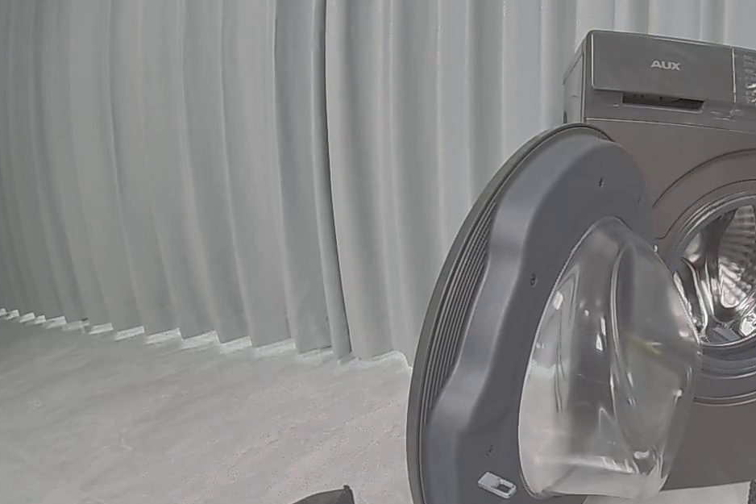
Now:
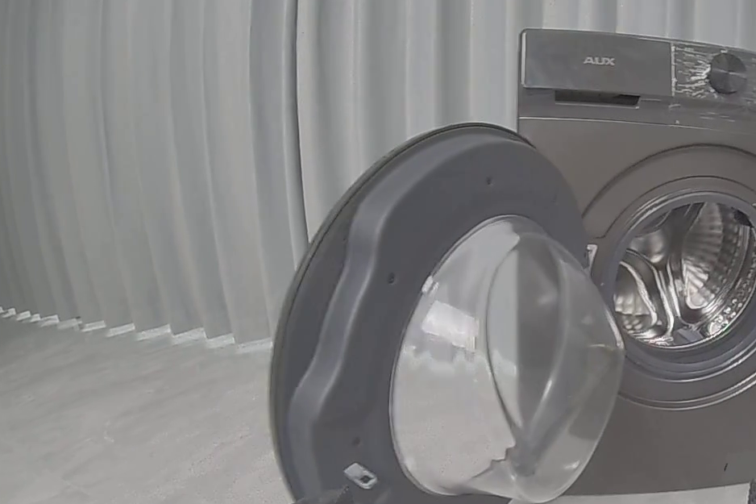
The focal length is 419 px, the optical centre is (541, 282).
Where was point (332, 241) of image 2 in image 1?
[475, 243]
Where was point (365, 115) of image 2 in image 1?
[396, 114]
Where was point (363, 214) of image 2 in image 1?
[503, 214]
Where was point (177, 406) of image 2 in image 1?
[199, 411]
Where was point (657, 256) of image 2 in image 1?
[694, 255]
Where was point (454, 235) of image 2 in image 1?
[576, 236]
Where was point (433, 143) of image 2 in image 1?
[552, 143]
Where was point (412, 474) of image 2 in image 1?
[526, 480]
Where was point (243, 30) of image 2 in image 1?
[267, 24]
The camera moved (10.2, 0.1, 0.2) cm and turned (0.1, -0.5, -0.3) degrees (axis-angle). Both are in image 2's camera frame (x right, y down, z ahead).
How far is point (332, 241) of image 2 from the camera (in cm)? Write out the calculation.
Match in image 1: (475, 243)
Lens distortion: too large to triangulate
Estimated depth ≈ 26.7 cm
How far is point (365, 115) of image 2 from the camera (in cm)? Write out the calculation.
Match in image 1: (396, 114)
Lens distortion: too large to triangulate
Estimated depth ≈ 103.6 cm
